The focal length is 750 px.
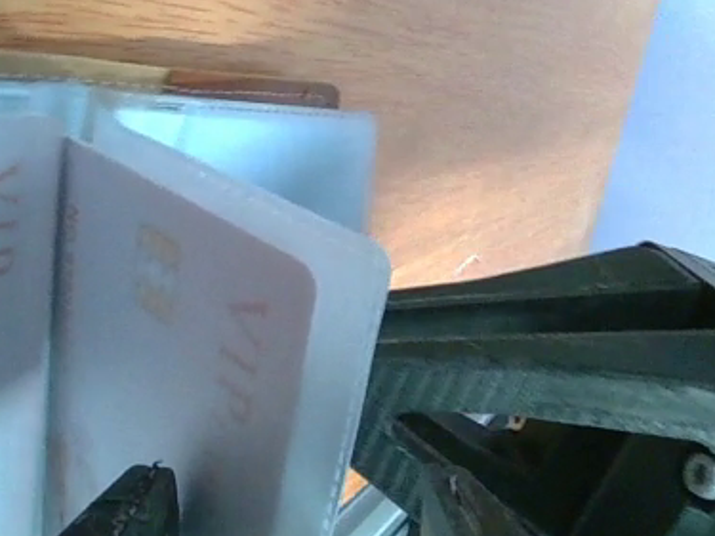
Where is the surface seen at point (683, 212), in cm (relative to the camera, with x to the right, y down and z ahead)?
(28.0, -4.8, 66.7)

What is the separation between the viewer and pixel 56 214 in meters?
0.103

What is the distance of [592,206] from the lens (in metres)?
0.627

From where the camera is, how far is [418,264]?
0.282m

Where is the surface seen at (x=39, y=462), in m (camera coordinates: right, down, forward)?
(-0.050, 0.031, 0.115)

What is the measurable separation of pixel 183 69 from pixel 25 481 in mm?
75

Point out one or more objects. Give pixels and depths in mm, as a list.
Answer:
- whitish credit card (206,344): 87 mm

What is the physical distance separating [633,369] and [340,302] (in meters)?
0.065

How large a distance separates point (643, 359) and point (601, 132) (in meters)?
0.464

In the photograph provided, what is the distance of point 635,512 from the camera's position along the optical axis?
13.0 cm

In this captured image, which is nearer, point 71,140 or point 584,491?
point 71,140

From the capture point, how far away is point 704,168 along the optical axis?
0.655 metres

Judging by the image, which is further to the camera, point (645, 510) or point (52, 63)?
point (645, 510)

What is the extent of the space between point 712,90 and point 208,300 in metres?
0.656

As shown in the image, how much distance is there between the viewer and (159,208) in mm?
89

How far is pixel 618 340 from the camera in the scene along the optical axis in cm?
12.6

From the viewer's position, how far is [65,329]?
0.352ft

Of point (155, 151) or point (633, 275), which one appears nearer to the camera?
point (155, 151)
